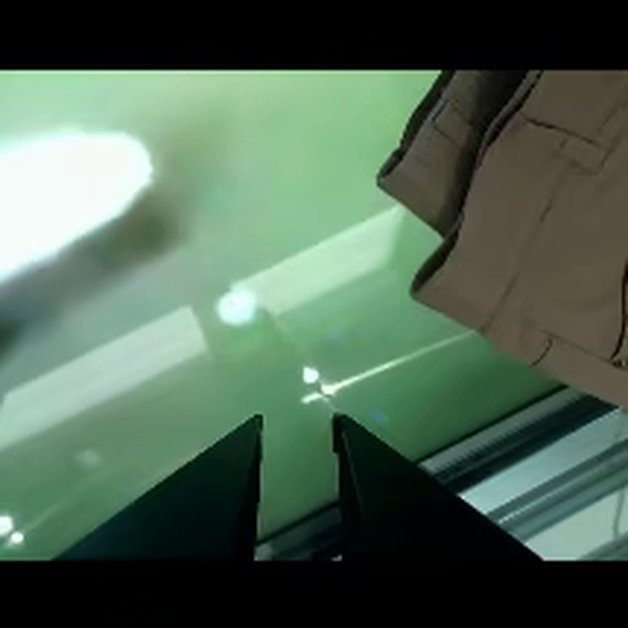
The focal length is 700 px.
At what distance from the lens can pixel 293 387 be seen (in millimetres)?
342

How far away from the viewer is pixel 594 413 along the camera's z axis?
387 mm

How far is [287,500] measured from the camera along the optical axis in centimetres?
36.6

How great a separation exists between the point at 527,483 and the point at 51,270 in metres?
0.275

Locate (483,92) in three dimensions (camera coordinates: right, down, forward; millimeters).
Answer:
(72, -95, 303)

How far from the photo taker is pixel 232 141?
292mm

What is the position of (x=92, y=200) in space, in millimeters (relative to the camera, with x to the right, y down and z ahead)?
(-91, -47, 287)

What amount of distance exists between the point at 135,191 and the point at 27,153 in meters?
0.044

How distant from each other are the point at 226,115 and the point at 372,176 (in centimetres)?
7.0

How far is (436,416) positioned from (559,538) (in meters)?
0.122

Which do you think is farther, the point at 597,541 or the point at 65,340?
the point at 597,541

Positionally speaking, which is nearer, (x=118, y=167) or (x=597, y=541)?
(x=118, y=167)

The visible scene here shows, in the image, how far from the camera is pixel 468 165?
316 millimetres

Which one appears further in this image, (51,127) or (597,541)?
(597,541)

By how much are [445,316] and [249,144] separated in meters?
0.127

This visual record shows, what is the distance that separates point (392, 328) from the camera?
0.343 m

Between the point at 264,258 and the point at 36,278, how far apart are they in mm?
97

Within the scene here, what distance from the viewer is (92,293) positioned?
0.301 meters

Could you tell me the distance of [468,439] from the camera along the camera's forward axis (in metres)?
0.375

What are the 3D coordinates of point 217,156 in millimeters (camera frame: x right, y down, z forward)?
(-40, -66, 293)

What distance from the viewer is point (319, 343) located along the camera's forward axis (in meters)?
0.337
